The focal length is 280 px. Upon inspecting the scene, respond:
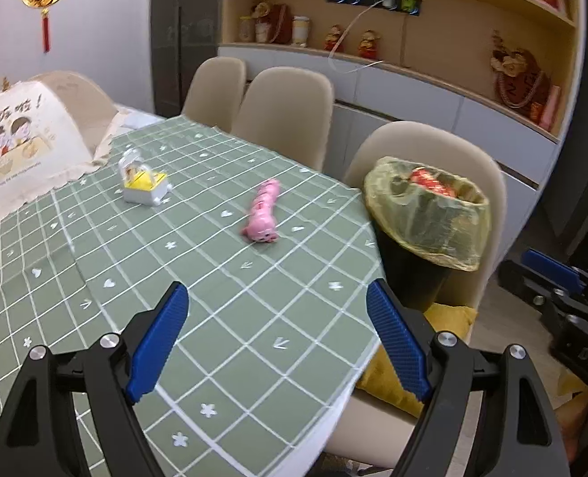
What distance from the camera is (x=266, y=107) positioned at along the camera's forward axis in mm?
1032

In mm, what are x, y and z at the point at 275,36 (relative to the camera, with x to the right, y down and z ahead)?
(-85, -1135, 1244)

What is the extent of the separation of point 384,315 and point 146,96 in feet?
7.773

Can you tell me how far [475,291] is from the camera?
1.778 feet

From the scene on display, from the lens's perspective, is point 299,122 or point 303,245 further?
point 299,122

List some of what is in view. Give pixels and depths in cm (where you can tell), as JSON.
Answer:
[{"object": "green checked tablecloth", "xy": [100, 288], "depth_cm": 26.9}, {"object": "food cover", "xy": [10, 154]}, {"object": "beige chair", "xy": [435, 145], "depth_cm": 52.7}]

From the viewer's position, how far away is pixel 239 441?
0.183 m

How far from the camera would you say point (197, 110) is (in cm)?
131.2

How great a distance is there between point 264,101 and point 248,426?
110.6 centimetres

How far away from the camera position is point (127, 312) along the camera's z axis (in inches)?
10.02

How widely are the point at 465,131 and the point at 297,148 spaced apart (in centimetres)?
66.2

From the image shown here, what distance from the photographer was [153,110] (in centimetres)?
188.1

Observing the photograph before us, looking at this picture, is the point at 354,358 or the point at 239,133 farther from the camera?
the point at 239,133

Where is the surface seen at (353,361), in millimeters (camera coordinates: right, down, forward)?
(61, 125, 255)

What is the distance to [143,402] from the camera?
0.188 meters

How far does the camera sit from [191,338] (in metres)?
0.251

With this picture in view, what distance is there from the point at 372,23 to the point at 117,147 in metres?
1.231

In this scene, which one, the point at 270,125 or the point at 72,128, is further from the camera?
the point at 270,125
